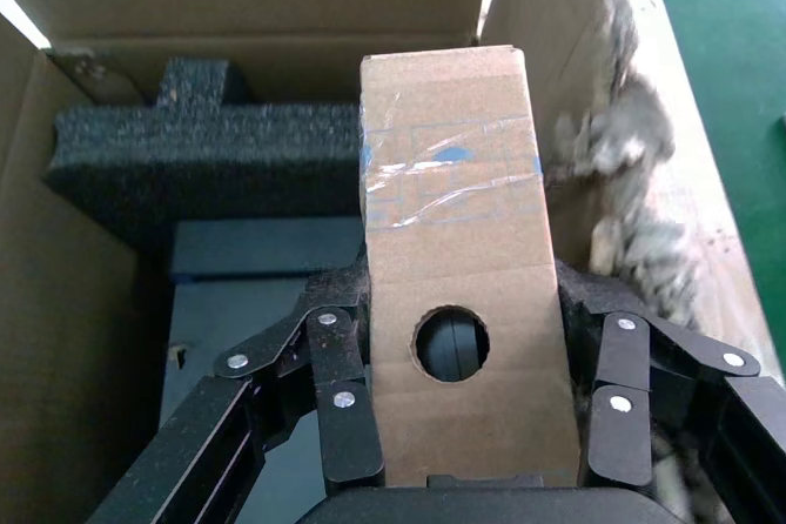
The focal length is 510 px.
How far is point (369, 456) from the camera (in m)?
0.08
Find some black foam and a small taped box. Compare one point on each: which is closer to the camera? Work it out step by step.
Black foam: at (200, 160), depth ≈ 29.2 cm
Small taped box: at (456, 267), depth ≈ 13.6 cm
Comparison: 13.6 < 29.2
Closer to the camera: small taped box
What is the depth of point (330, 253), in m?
0.35
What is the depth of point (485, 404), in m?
0.13
